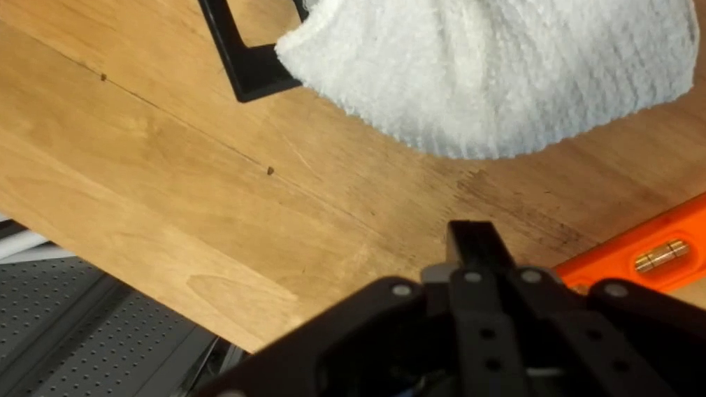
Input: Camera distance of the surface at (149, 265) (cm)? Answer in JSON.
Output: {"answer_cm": 41.3}
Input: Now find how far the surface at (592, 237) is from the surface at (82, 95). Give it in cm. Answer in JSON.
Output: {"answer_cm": 36.4}
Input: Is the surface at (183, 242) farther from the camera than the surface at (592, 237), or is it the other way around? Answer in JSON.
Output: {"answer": "surface at (183, 242)"}
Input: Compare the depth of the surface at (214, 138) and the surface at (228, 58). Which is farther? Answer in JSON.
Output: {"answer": "surface at (214, 138)"}
